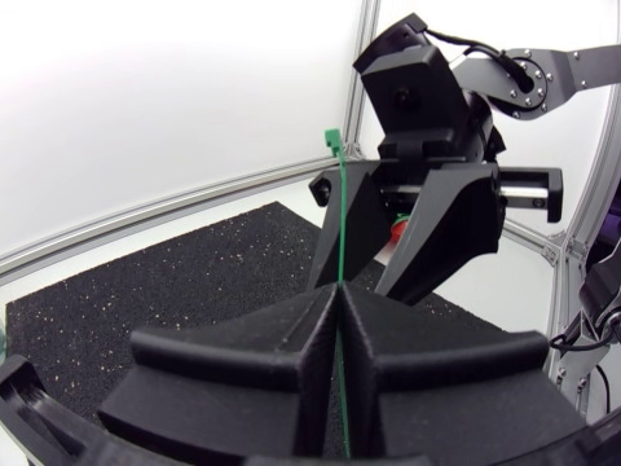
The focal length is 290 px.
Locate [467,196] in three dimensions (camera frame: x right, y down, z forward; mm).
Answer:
(70, -16, 116)

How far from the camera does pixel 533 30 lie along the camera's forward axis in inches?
15.88

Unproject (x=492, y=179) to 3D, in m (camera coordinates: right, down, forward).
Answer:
(0.079, -0.023, 0.109)

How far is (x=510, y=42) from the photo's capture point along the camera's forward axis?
0.46 m

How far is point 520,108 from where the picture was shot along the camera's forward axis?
0.17 meters

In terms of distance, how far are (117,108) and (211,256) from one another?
0.33 m

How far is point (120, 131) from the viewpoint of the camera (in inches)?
17.40

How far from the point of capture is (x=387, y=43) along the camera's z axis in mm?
177

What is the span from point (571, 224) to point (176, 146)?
2.984 ft

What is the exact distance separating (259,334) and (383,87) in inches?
5.50

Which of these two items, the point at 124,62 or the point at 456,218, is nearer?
the point at 456,218

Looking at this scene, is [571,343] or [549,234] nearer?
[571,343]

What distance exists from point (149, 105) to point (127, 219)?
0.22 metres

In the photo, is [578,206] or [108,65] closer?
[108,65]

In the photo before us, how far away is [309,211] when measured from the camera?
0.64 metres

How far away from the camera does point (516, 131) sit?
54.3cm

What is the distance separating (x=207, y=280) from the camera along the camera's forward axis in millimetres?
411
